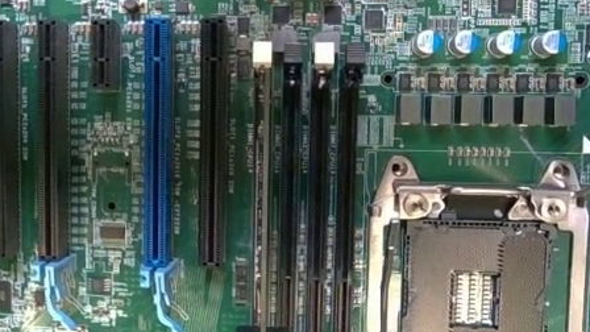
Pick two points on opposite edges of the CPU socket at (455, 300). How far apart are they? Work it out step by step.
True size ≈ 7.8 cm
Opposite edges: (365, 298), (585, 304)
Size in the image = √((585 − 365)² + (304 − 298)²) = 220 px
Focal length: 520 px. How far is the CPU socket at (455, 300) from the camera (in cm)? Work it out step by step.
Depth = focal length × true size / size in the image = 520 × 7.8 / 220 = 18.4 cm
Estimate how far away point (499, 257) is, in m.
0.186
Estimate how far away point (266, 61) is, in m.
0.174
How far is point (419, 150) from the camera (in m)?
0.189
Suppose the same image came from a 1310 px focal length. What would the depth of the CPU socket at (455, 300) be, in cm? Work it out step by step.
Depth = focal length × true size / size in the image = 1310 × 7.8 / 220 = 46.4 cm
